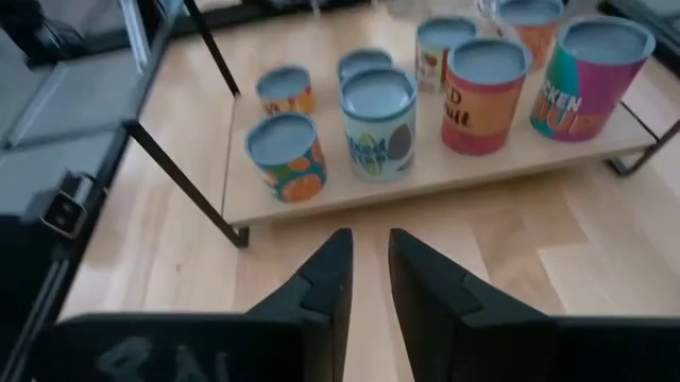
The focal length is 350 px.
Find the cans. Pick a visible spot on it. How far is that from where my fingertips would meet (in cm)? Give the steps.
Where the fingertips would meet: at (373, 251), depth ≈ 10.9 cm
Cans: at (378, 120), depth ≈ 26.2 cm
Ahead = object depth - fingertip depth = 26.2 - 10.9 = 15.3 cm
Right of the fingertips ≈ 1.9 cm
Down from the fingertips ≈ -7.3 cm
Distance = √(ahead² + right² + down²) = √(15.3² + 1.9² + (-7.3)²) = 17.1 cm
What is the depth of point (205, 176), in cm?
43.3
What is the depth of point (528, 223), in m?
0.327
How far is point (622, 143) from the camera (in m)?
0.313
